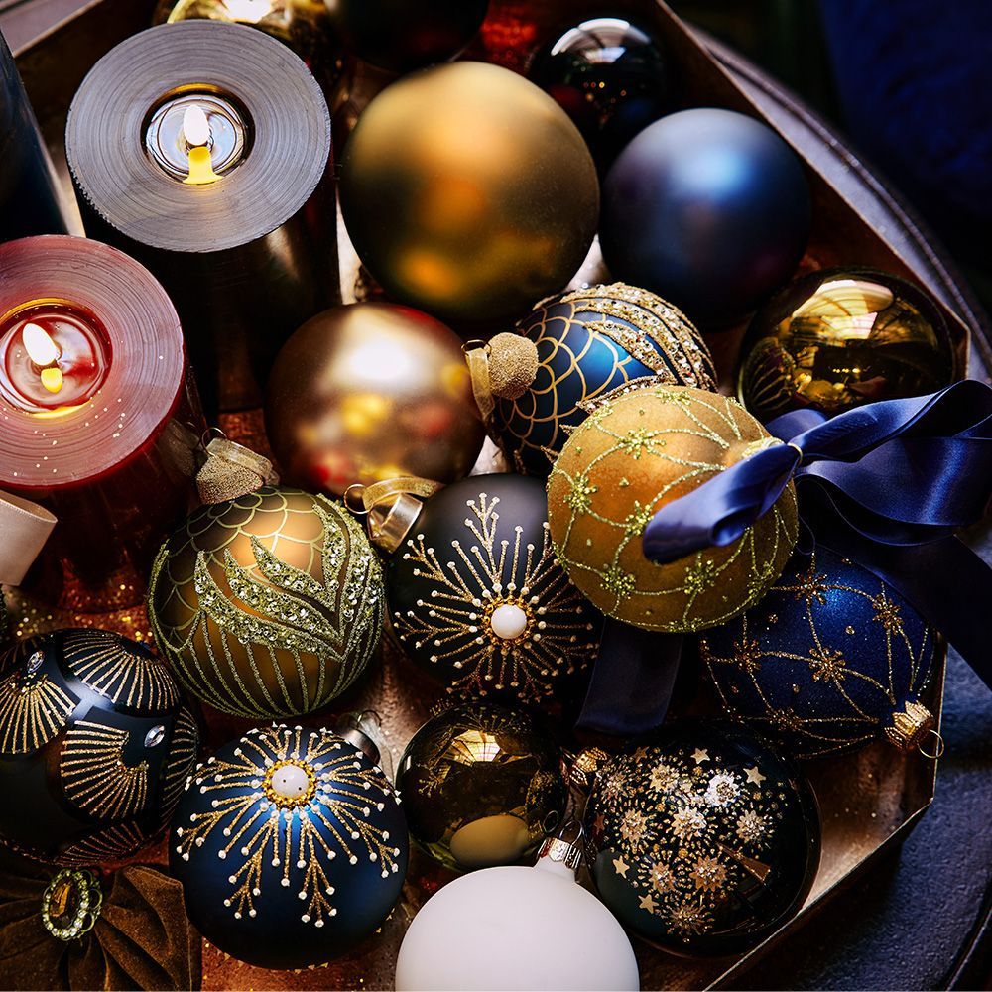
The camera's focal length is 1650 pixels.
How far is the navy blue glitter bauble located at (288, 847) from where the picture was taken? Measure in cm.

Close to 53.8 cm.

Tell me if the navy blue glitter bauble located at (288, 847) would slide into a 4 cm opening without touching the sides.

no

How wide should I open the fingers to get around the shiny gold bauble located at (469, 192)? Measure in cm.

My estimate is 9.7 cm.

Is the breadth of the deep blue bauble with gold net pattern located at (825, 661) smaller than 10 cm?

yes

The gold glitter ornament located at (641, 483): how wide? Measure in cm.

Probably around 8.0 cm.

